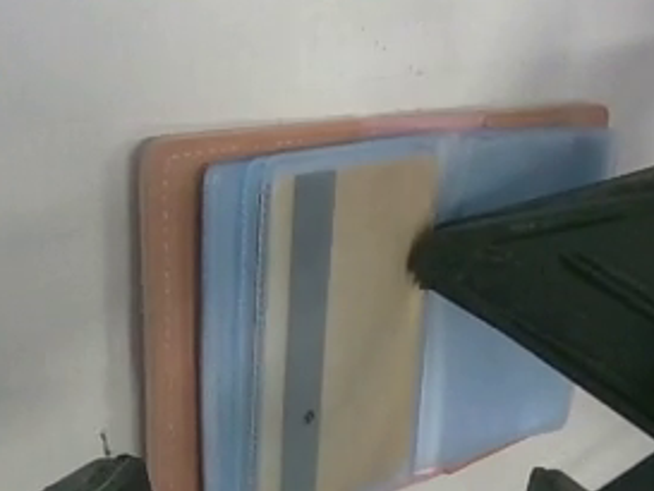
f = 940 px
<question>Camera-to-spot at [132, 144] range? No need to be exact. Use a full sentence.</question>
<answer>By my estimate, the spot at [132, 144] is 0.18 m from the camera.</answer>
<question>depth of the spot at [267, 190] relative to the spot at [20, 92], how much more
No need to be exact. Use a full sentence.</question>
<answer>The difference in camera distance, the spot at [267, 190] minus the spot at [20, 92], is 0.04 m.</answer>
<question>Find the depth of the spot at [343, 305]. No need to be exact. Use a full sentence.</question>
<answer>The spot at [343, 305] lies at roughly 0.22 m from the camera.</answer>
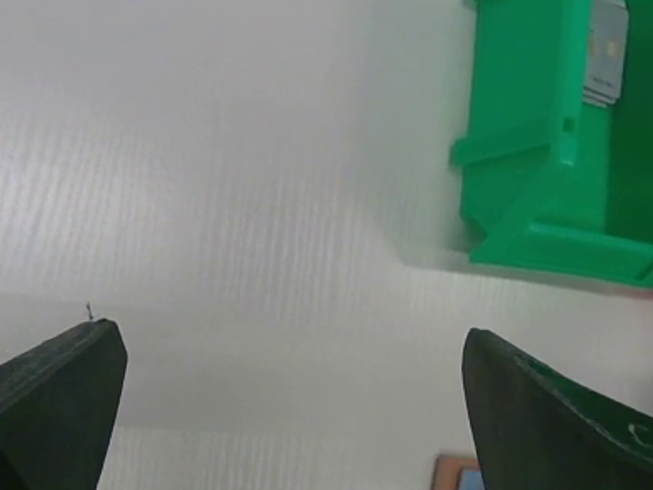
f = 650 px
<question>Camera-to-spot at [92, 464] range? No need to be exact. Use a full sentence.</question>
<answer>By my estimate, the spot at [92, 464] is 0.13 m from the camera.</answer>
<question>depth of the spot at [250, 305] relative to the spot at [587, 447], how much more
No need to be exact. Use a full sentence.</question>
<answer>The difference in camera distance, the spot at [250, 305] minus the spot at [587, 447], is 0.21 m.</answer>
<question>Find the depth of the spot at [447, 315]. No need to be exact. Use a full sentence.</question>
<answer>The spot at [447, 315] lies at roughly 0.33 m from the camera.</answer>
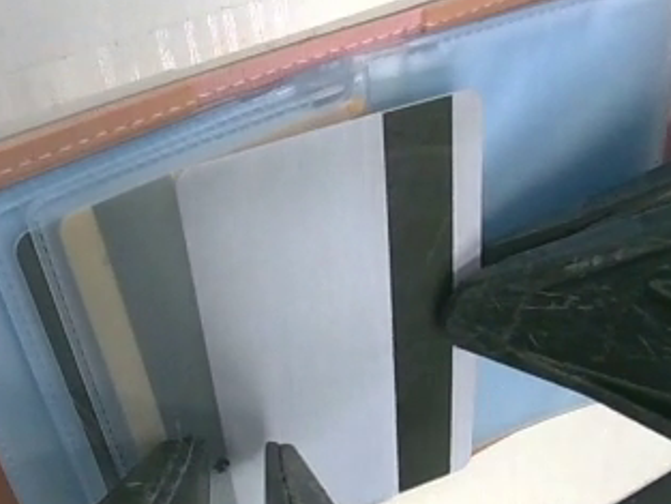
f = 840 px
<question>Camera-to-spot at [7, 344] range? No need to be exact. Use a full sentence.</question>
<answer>By my estimate, the spot at [7, 344] is 0.13 m from the camera.</answer>
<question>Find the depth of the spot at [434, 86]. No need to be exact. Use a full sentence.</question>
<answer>The spot at [434, 86] lies at roughly 0.15 m from the camera.</answer>
